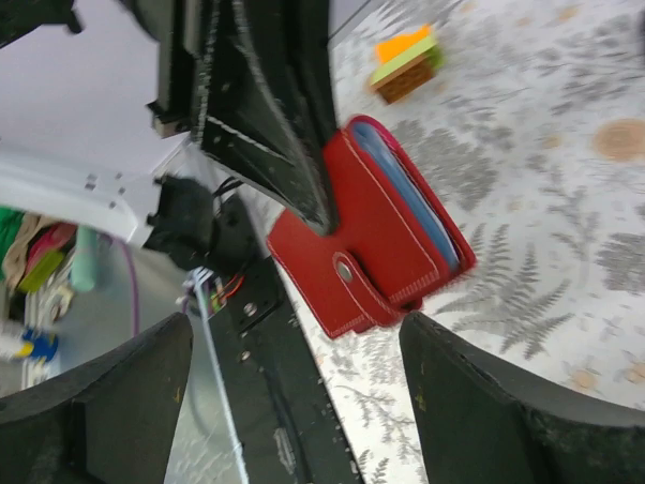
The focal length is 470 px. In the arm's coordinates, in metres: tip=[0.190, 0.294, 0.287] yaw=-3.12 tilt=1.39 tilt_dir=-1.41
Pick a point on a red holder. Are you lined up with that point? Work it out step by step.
Red holder: pixel (364, 272)
Where the gripper would land if lowered vertically: (520, 419)
Error right in the picture ≈ -0.005 m
Error up in the picture ≈ 0.041 m
Picture right, in the arm's axes = (cos(yaw), sin(yaw)) = (cos(-3.12), sin(-3.12)) = (-1.000, -0.022)
Picture up, in the arm's axes = (-sin(yaw), cos(yaw)) = (0.022, -1.000)
Move = error right * picture right + error up * picture up = -0.005 * (-1.000, -0.022) + 0.041 * (0.022, -1.000) = (0.006, -0.041) m
New position = tip + move = (0.190, 0.294) + (0.006, -0.041) = (0.196, 0.253) m
Distance to move = sqrt(0.006^2 + (-0.041)^2) = 0.041 m
Lined up (within 0.02 m)? 0.041 >= 0.02, so no
